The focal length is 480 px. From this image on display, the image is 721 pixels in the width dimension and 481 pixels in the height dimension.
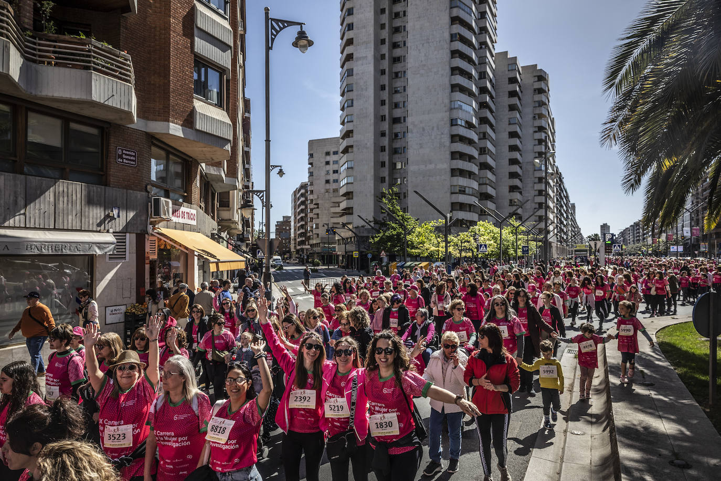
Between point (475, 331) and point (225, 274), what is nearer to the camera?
point (475, 331)

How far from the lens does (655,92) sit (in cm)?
899

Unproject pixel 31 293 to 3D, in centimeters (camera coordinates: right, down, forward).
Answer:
(-615, 99, 891)

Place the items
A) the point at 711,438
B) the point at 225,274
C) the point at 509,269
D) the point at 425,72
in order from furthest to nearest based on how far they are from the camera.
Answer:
the point at 425,72, the point at 225,274, the point at 509,269, the point at 711,438

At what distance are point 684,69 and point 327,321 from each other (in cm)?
855

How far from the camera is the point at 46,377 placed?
5336mm

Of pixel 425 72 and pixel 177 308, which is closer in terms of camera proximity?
pixel 177 308

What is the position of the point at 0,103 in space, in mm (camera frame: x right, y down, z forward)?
(-8512, -3230, 11258)

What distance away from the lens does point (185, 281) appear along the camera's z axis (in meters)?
19.5

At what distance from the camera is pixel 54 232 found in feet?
38.4

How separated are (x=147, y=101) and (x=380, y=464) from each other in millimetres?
14438

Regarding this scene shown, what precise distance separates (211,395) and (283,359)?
13.1ft

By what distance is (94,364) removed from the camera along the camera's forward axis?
15.2ft

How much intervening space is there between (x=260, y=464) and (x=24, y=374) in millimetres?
2896

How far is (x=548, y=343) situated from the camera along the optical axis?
23.1 ft

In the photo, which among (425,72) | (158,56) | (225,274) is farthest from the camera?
(425,72)

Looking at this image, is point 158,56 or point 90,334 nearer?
point 90,334

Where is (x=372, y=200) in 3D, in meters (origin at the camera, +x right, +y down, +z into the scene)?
(1.94, -6.23, 74.88)

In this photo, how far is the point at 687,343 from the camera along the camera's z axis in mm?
11617

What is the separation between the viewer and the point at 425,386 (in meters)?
4.21

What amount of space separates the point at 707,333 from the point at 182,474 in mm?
7188

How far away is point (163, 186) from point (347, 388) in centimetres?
1385

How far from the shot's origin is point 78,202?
12.5 m
